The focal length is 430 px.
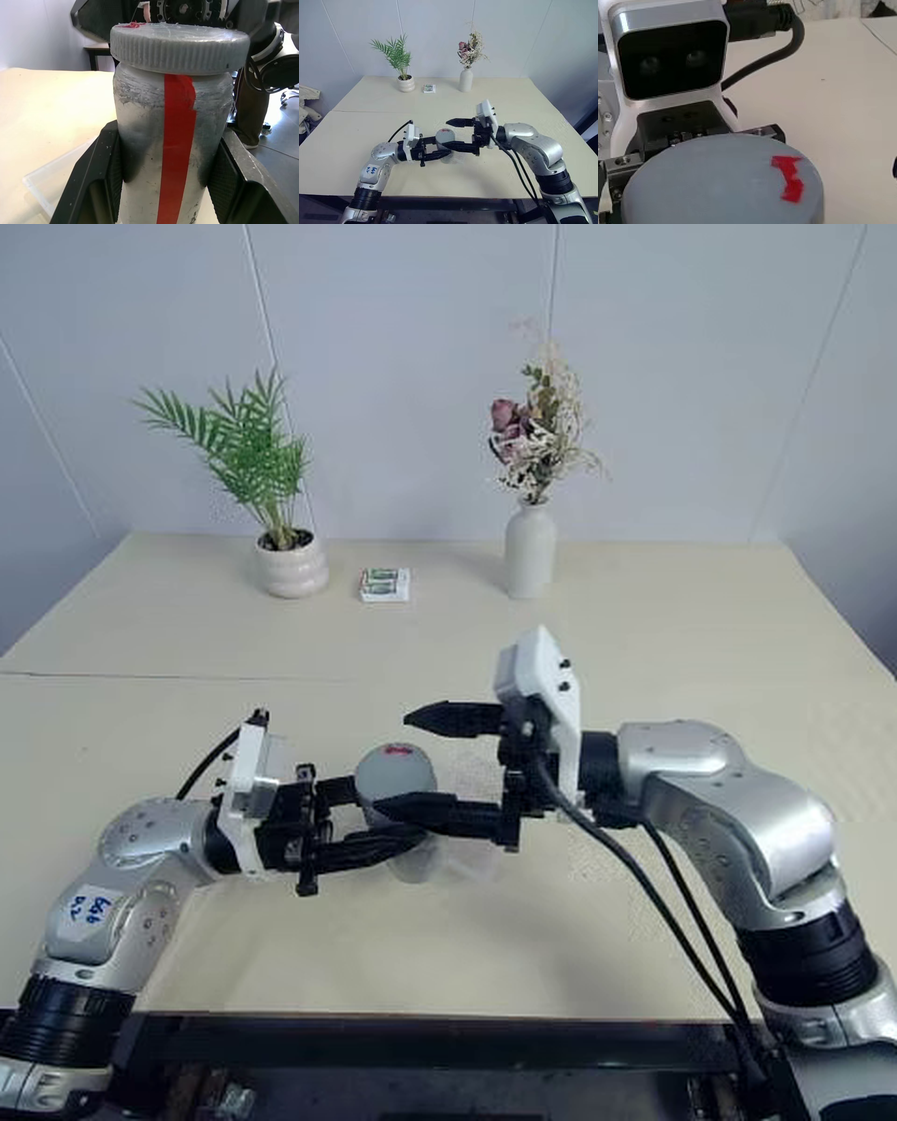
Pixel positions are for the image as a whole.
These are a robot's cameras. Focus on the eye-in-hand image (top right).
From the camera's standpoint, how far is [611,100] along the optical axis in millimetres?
246

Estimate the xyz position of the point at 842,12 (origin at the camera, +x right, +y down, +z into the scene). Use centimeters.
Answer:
(28.5, -30.1, 133.2)

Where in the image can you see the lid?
(724, 201)

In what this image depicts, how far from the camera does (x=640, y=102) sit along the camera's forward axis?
0.18m

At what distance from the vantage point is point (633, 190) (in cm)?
9.7

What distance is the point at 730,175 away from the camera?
0.10 metres

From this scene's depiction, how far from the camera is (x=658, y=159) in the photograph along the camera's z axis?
0.348 ft

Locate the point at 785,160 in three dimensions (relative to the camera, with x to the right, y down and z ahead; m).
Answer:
(0.009, 0.011, 0.101)

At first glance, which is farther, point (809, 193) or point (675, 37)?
point (675, 37)

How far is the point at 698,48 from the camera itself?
0.522ft

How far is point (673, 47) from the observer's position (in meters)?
0.15

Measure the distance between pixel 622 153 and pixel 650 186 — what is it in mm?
95

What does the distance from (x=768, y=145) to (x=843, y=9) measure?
130.0 cm

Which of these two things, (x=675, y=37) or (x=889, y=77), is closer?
(x=675, y=37)

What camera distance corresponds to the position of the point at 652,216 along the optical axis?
0.09 m

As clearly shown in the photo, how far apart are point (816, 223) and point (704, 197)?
0.02 m

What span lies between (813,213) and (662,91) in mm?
103
